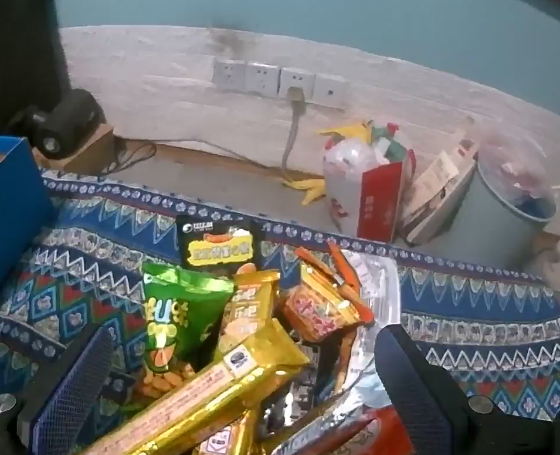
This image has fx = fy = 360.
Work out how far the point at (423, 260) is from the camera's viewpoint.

38.1 cm.

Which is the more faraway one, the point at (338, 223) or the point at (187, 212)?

The point at (338, 223).

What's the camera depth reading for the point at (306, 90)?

84.6 cm.

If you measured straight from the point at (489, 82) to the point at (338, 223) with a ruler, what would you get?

51.5 cm.

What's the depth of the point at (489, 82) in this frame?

70.6 cm.

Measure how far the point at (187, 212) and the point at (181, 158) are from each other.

71.9 cm.

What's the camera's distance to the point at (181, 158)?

106.0 cm.

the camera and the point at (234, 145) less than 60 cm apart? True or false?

False.

